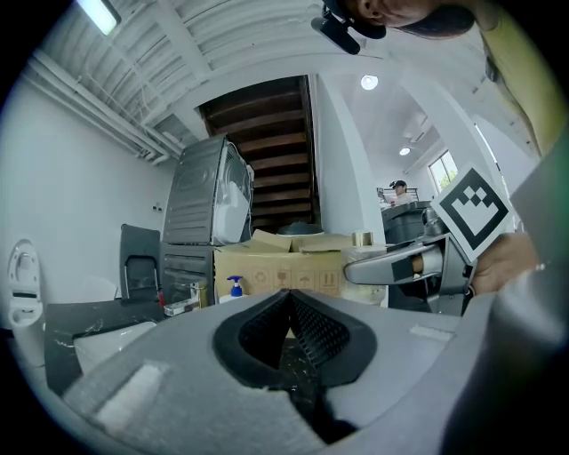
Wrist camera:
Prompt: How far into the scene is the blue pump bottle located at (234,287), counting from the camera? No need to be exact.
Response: I'd estimate 33 centimetres.

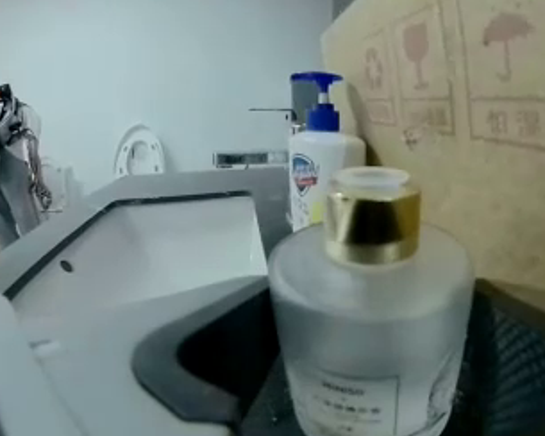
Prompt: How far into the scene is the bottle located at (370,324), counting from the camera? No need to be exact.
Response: I'd estimate 6 centimetres.

